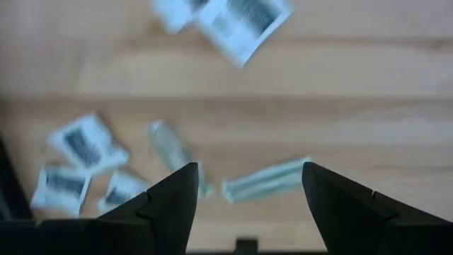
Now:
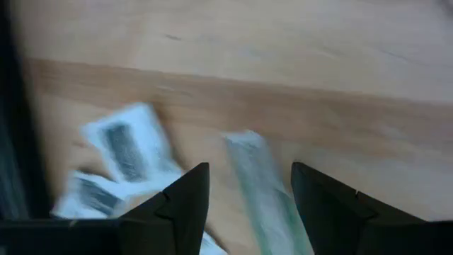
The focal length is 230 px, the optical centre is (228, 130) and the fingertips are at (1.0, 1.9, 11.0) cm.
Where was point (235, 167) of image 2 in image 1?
[156, 143]
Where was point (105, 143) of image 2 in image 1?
[66, 144]
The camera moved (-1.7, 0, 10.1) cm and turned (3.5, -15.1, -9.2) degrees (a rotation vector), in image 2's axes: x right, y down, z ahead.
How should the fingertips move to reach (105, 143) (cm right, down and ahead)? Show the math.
Same point in image 1: (66, 144)
Lens distortion: small
Corrected for the turn = (66, 144) rotated by (-3.5, 15.1, 9.2) degrees = (142, 137)
Shift in x = 142 - 105 = 37 px
Pixels from centre = 142 - 228 = -86 px
Depth = (focal length * move right - pixels from centre * move ahead) / shift = (230 * (-1.7) - (-86) * 10.1) / 37 = (-391 - (-868.6)) / 37 = 477.6 / 37 = 12.9 cm
Right of the camera = (x - centre x) * depth / focal length = (105 - 228) * 12.9 / 230 = -6.9 cm
Down from the camera = (y - centre y) * depth / focal length = (143 - 130) * 12.9 / 230 = 0.7 cm
Offset = (right, down, depth) - fingertips = (-6.9, 0.7, 12.9) - (1.0, 1.9, 11.0) = (-7.9, -1.2, 1.9) cm
If I closed now, would that point be between the fingertips? no
